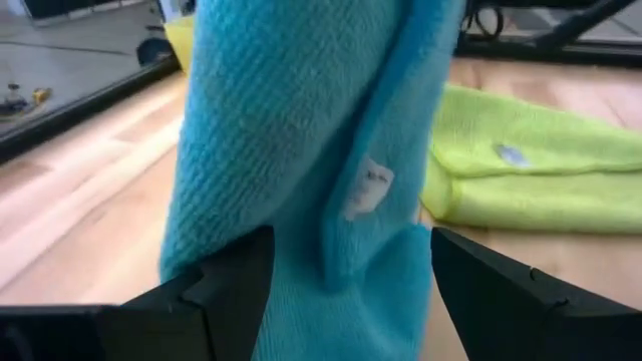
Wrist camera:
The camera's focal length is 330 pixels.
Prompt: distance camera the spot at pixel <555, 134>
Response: Approximately 27.4 centimeters.

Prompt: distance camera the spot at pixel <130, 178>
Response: Approximately 27.2 centimeters.

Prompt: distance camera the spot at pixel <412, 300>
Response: Approximately 15.2 centimeters.

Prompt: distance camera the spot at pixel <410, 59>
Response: Approximately 9.4 centimeters.

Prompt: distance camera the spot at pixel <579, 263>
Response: Approximately 19.2 centimeters.

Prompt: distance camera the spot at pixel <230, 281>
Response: Approximately 6.9 centimeters.

